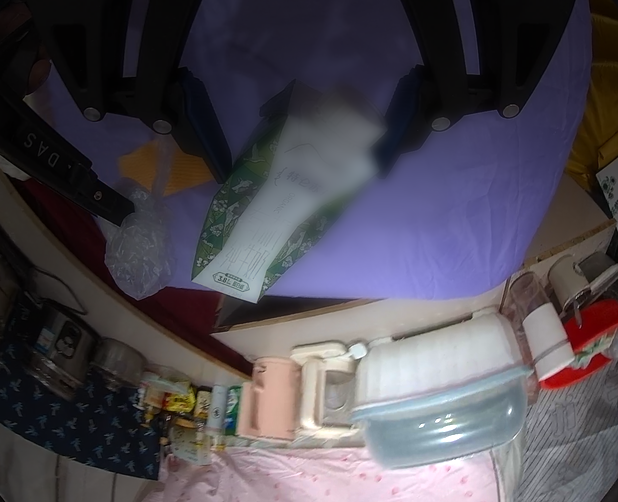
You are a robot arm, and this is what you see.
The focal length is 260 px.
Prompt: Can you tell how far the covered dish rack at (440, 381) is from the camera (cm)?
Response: 41.2

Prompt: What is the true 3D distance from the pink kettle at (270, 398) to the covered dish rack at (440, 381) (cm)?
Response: 43.0

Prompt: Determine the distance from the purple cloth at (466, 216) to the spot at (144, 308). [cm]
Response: 64.9

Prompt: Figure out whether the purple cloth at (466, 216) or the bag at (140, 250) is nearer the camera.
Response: bag

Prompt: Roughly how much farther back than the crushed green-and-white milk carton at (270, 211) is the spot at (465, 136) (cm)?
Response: 8.5

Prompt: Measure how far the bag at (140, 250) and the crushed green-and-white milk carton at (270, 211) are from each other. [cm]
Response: 9.5

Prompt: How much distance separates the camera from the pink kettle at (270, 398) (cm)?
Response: 61.1

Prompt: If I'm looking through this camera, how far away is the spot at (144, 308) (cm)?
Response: 51.7

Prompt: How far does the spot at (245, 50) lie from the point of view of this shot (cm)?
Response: 16.9

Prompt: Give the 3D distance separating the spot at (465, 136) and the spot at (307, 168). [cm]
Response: 20.4

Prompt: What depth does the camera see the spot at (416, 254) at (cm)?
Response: 32.4

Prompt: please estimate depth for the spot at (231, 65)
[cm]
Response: 17.8

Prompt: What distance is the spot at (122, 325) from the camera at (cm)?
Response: 52.1

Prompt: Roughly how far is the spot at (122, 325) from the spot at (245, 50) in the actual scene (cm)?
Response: 65.6

